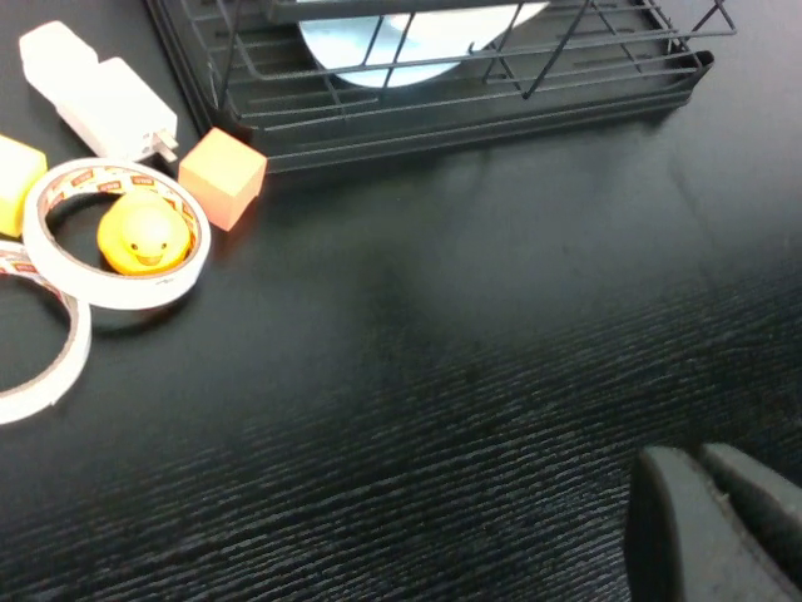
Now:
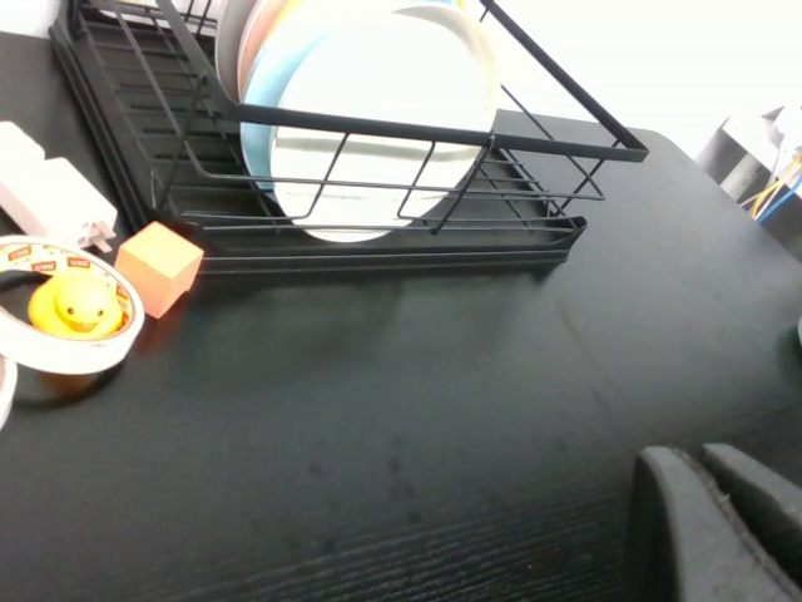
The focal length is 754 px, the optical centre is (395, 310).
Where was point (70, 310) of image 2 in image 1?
[134, 246]
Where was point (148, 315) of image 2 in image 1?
[217, 230]
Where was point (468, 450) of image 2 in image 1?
[551, 351]
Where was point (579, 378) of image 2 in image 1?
[687, 253]
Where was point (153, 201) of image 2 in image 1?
[214, 96]
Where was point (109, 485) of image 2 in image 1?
[189, 416]
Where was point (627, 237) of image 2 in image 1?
[765, 61]
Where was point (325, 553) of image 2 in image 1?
[397, 472]
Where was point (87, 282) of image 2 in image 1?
[148, 212]
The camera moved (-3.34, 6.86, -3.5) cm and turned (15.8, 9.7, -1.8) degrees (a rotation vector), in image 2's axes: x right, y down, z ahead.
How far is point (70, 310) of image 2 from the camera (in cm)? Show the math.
In image 1: (134, 246)
Lens distortion: small
Corrected for the turn = (134, 246) rotated by (-15.8, -9.7, 1.8) degrees = (-26, 448)
Disparity in y = 448 - 310 = 138 px
Pixels from centre = 448 - 310 = 138 px
Depth = (focal length × move down - pixels from centre × move ahead) / disparity = (754 × 6.86 - 138 × (-3.5)) / 138 = (5172.44 - (-483)) / 138 = 5655.44 / 138 = 41.0 cm
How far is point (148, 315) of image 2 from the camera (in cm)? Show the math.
In image 1: (217, 230)
Lens distortion: small
Corrected for the turn = (217, 230) rotated by (-15.8, -9.7, 1.8) degrees = (72, 433)
Disparity in y = 433 - 315 = 118 px
Pixels from centre = 433 - 310 = 123 px
Depth = (focal length × move down - pixels from centre × move ahead) / disparity = (754 × 6.86 - 123 × (-3.5)) / 118 = (5172.44 - (-430.5)) / 118 = 5602.94 / 118 = 47.5 cm
